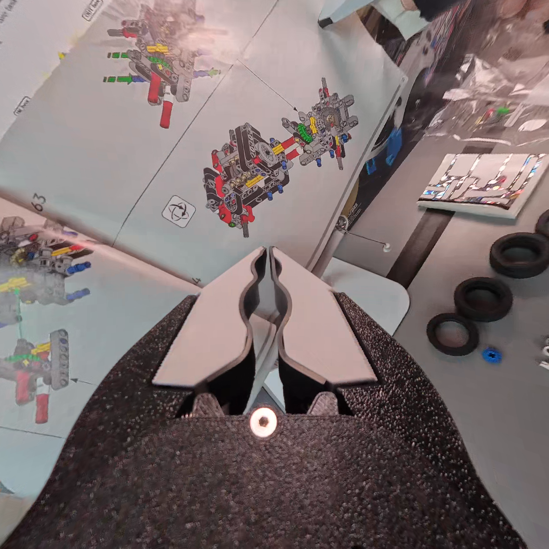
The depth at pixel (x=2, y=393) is 13.0 cm.
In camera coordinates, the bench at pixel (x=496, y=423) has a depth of 20.5 cm.
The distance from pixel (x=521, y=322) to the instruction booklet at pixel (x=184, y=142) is 32.8 cm.
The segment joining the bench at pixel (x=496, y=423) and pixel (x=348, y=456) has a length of 26.1 cm.
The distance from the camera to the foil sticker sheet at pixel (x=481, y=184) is 28.0 cm.
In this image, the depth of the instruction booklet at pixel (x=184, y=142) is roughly 14.2 cm.
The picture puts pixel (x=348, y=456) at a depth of 4.7 cm.
